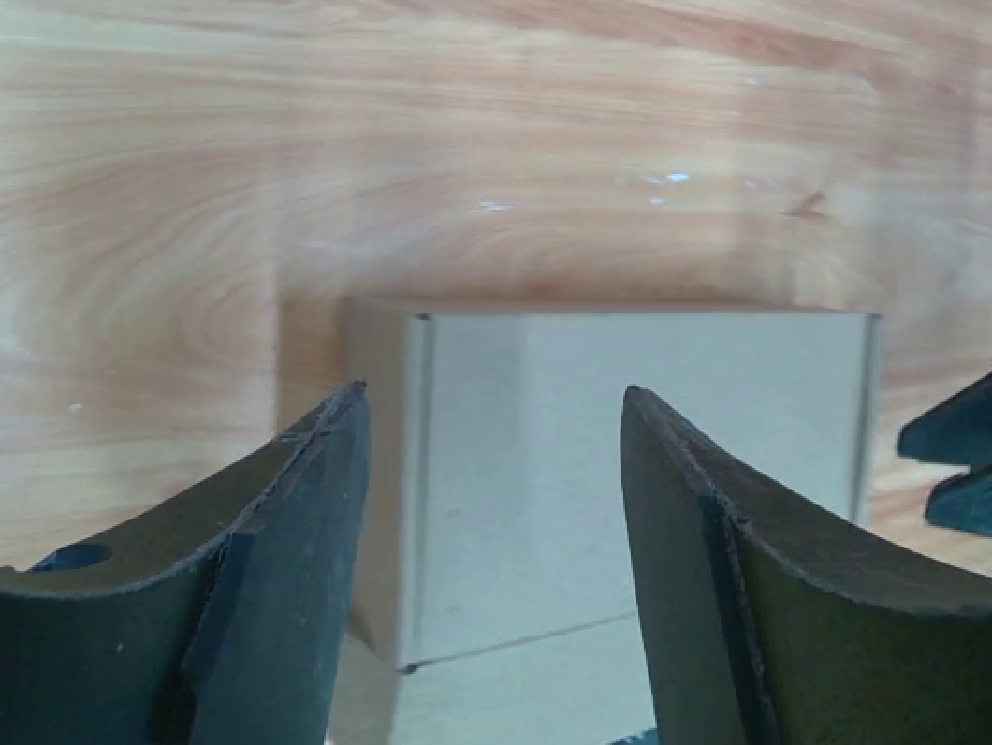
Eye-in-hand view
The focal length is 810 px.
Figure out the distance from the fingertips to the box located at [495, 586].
0.087 m

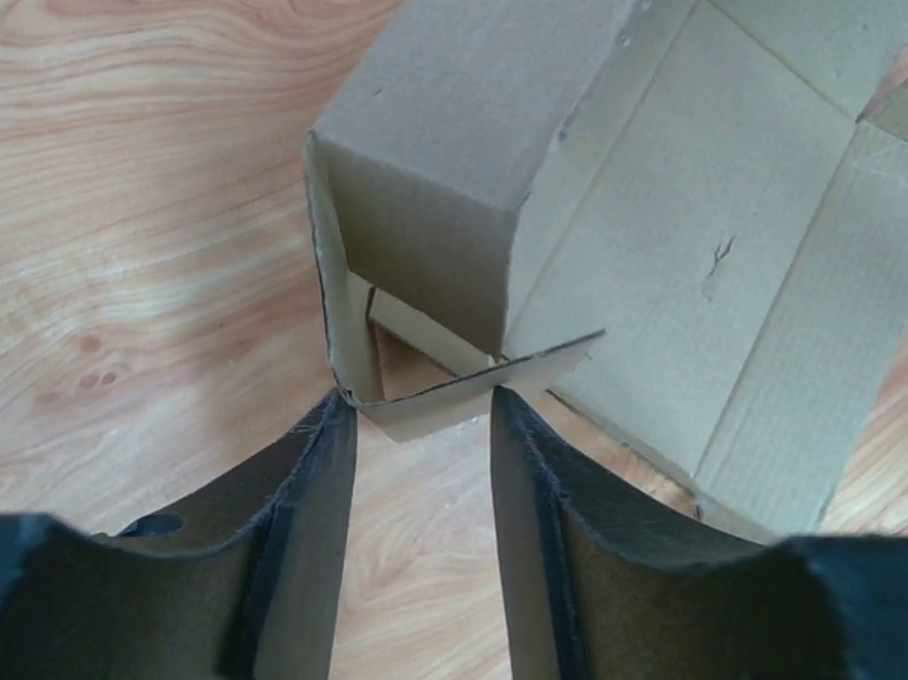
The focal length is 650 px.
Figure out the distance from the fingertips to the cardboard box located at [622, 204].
0.135 m

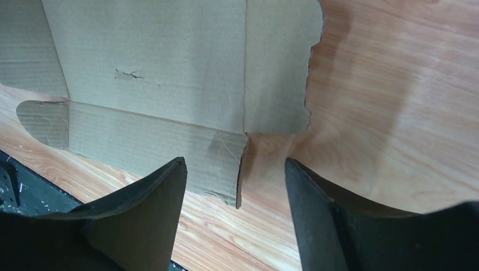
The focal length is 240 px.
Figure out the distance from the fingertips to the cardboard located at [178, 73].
0.067 m

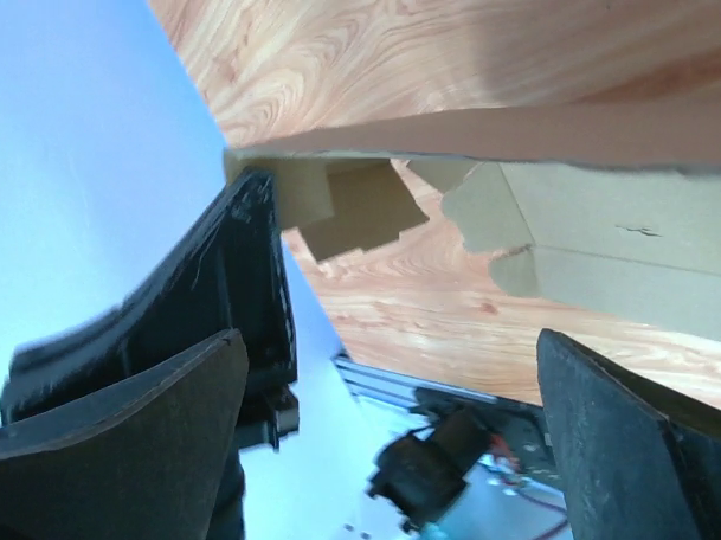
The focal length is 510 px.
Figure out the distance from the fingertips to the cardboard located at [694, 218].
0.231 m

